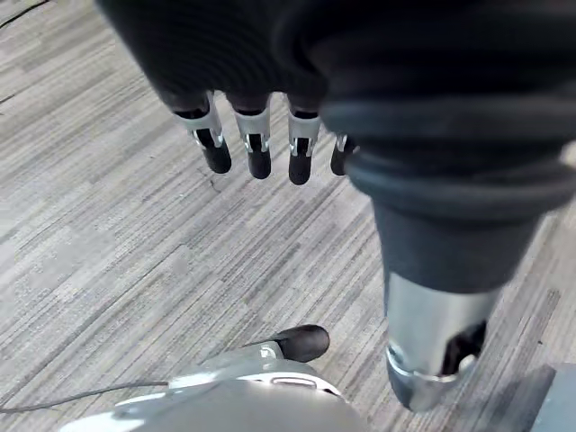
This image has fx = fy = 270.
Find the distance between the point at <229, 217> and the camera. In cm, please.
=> 65.7
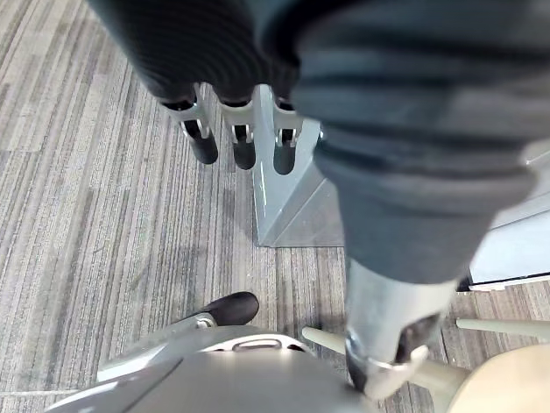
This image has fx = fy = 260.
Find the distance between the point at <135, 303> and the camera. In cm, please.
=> 53.8
